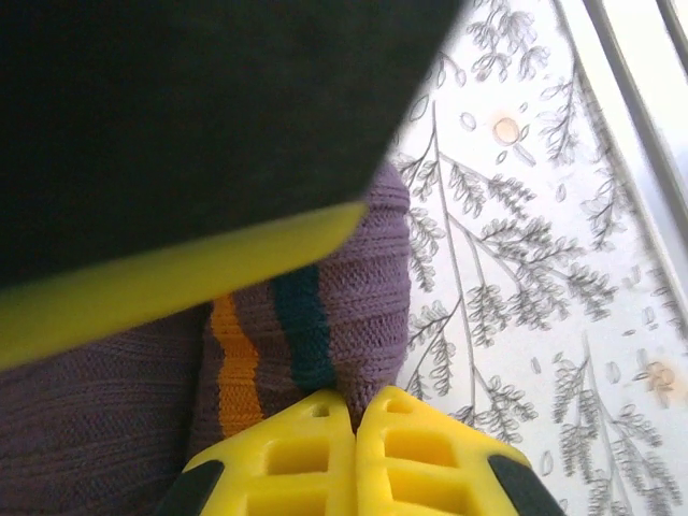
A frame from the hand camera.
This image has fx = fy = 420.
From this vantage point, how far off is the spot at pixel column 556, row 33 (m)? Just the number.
0.151
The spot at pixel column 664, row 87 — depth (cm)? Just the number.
15.4
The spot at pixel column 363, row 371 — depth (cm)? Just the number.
8.3
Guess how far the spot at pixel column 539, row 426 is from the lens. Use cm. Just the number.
12.9
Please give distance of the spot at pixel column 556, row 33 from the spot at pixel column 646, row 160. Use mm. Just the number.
56
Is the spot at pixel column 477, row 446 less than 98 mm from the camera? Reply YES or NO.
YES.
